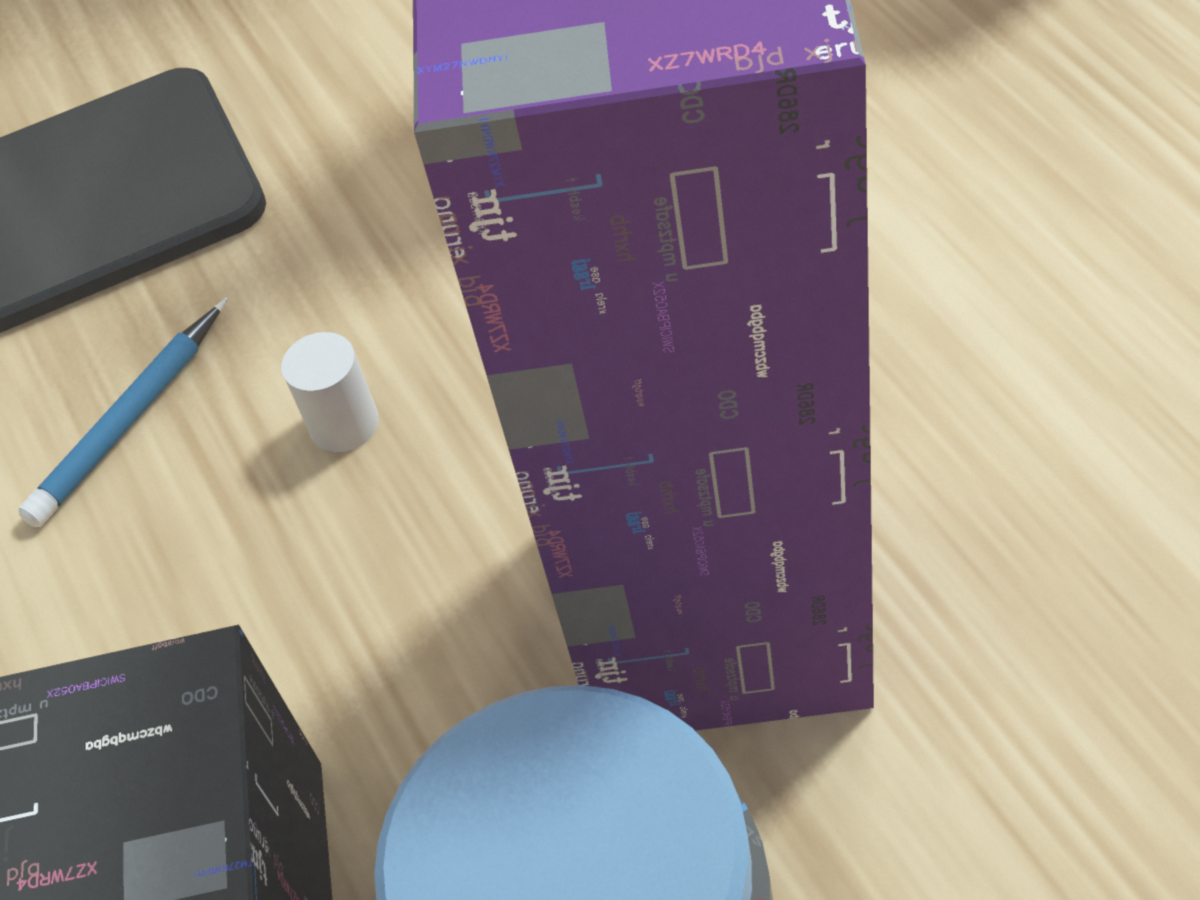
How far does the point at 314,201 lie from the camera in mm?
521

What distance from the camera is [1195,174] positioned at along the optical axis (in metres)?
0.481

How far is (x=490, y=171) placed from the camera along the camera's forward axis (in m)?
0.254

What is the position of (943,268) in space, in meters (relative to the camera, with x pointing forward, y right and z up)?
(0.473, 0.094, 0.049)

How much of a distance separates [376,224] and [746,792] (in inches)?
8.36

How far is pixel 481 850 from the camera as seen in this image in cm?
28.8

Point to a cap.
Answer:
[330, 391]

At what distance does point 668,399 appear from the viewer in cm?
30.1

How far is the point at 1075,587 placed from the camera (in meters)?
0.410

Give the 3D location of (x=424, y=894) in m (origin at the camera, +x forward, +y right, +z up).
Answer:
(0.285, -0.029, -0.073)

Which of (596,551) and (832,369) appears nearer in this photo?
(832,369)

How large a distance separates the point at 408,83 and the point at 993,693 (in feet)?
0.895

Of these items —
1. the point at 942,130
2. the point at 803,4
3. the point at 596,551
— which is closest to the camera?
the point at 803,4

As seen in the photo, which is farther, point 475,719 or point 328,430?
point 328,430

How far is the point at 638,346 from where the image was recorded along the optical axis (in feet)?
0.947

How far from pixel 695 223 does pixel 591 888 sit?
108 mm

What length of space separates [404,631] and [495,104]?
8.11 inches

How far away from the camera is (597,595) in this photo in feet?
1.149
